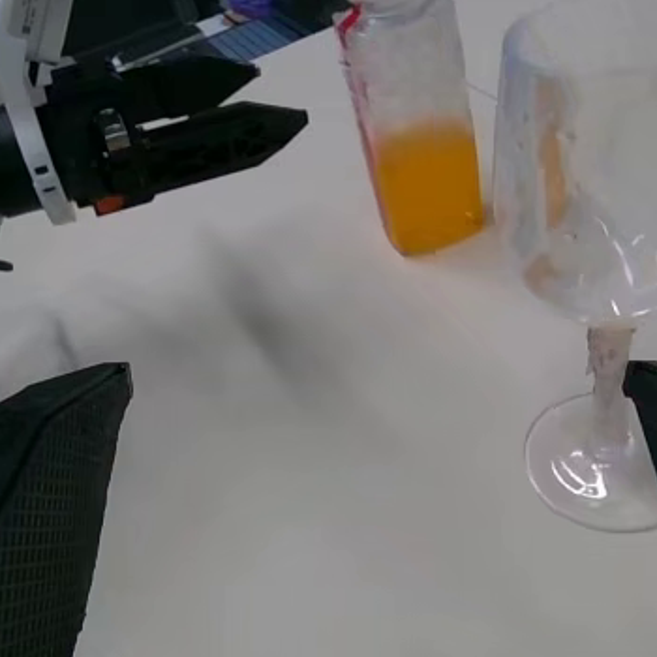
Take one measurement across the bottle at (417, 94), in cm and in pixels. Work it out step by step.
Physical size: about 5.7 cm
Opposite edges: (355, 106), (465, 85)
Size in pixels = sqrt((465 - 355)^2 + (106 - 85)^2) = 112 px
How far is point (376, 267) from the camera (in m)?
0.421
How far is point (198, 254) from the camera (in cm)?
47.7
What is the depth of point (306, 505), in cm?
31.0
